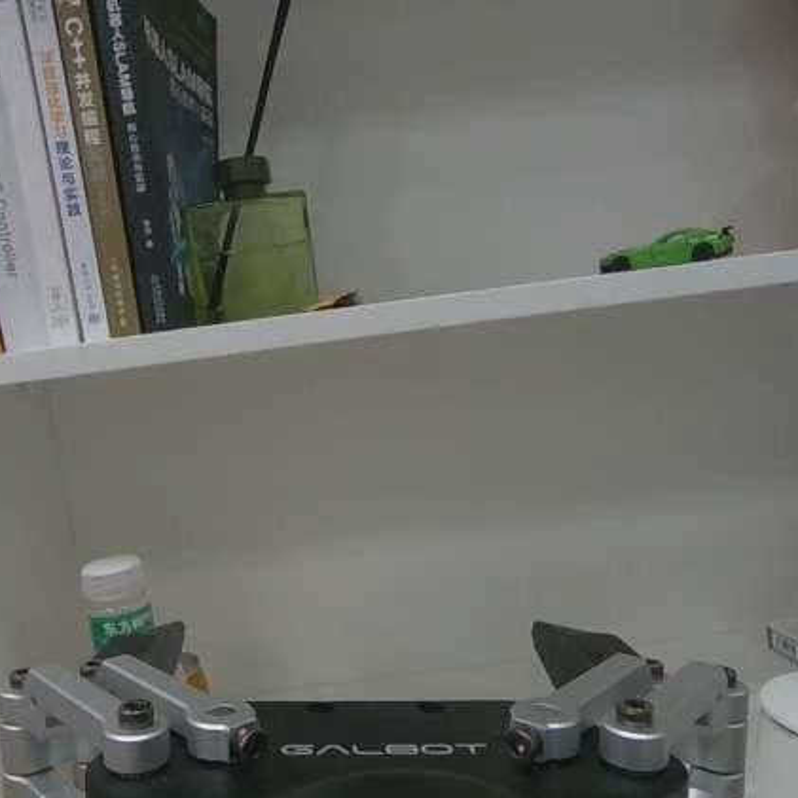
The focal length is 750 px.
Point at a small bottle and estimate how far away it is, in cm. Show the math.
Pixel: (114, 582)
Opposite edges: (87, 607), (148, 595)
Apparent span = √((148 - 87)² + (607 - 595)²) = 62 px
Actual span ≈ 3.9 cm
Distance = focal length · actual span / apparent span = 750 · 3.9 / 62 = 47.2 cm
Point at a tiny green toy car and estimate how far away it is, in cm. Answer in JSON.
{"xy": [690, 245], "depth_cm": 47.2}
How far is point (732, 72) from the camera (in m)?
0.629
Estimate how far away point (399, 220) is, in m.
0.649
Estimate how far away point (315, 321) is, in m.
0.426
